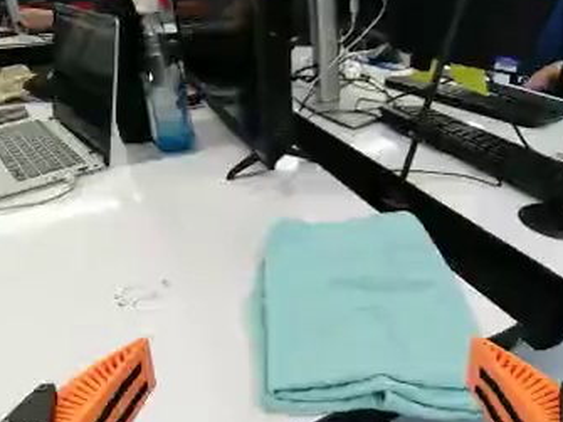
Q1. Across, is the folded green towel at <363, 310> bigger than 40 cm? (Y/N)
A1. N

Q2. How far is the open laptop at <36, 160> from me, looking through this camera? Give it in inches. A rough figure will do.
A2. 26 in

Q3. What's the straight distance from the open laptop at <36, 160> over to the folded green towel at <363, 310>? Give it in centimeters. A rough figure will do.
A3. 61 cm

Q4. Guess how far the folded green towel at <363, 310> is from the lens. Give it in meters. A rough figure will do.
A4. 0.39 m

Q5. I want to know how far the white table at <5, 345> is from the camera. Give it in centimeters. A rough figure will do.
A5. 36 cm

